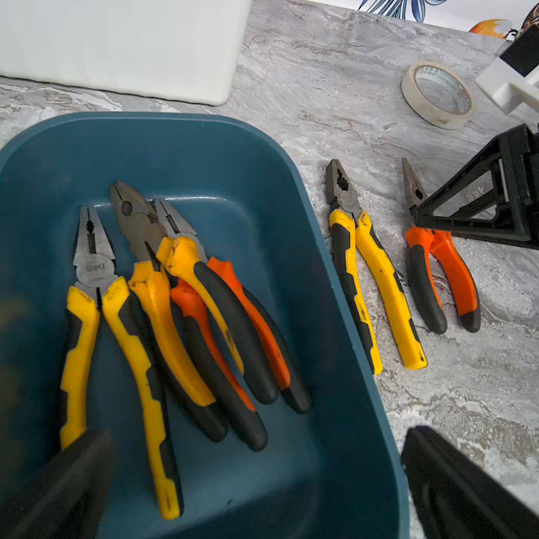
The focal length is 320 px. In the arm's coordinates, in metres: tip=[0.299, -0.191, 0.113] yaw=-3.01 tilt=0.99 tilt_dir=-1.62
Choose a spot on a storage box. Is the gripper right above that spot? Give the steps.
Storage box: at (205, 162)
Where the gripper would land: (213, 450)
Offset right in the image ≈ -0.021 m
Offset up in the image ≈ 0.169 m
Image right, in the arm's axes = (cos(yaw), sin(yaw)) = (cos(-3.01), sin(-3.01)) = (-0.991, -0.131)
Image up, in the arm's axes = (-sin(yaw), cos(yaw)) = (0.131, -0.991)
Move = offset right × image right + offset up × image up = -0.021 × (-0.991, -0.131) + 0.169 × (0.131, -0.991) = (0.043, -0.165) m
Goal = tip + move = (0.299, -0.191) + (0.043, -0.165) = (0.342, -0.356) m
Length of the move = √(0.043² + (-0.165)²) = 0.171 m
Lined up (within 0.02 m)? 0.171 ≥ 0.02, so no
